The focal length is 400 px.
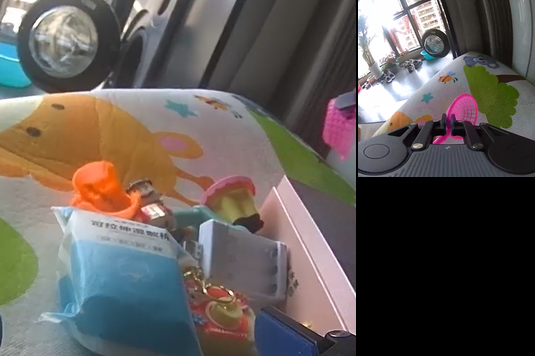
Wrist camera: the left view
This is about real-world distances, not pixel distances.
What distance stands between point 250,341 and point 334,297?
65 millimetres

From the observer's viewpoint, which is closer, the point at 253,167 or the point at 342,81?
the point at 253,167

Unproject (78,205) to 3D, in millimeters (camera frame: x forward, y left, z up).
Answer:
(281, 72, -20)

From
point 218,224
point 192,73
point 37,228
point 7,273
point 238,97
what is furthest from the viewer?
point 192,73

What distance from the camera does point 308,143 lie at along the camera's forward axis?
858 millimetres

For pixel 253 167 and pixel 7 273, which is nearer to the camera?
pixel 7 273

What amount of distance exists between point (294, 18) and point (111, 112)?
21.59 inches

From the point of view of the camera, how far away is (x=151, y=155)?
422 millimetres

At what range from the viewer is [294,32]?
0.80 meters

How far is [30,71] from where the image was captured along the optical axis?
5.425 feet

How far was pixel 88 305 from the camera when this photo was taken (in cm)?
16.6

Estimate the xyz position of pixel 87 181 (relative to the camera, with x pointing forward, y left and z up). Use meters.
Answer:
(0.298, 0.068, -0.002)

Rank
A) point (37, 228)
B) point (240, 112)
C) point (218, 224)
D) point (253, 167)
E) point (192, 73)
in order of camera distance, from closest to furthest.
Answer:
point (37, 228) < point (218, 224) < point (253, 167) < point (240, 112) < point (192, 73)

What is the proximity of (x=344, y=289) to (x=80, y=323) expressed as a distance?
17.0 cm

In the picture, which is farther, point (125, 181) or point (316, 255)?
point (125, 181)

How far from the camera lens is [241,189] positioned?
14.00 inches

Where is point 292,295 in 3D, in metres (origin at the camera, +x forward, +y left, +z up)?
(0.286, -0.089, -0.087)

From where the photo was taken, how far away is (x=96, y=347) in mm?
162

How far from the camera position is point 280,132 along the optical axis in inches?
25.59

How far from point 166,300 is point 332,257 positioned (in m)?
0.14

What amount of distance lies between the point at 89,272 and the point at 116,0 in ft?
7.37

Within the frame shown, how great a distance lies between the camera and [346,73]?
2.599ft

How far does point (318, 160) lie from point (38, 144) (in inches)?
17.88
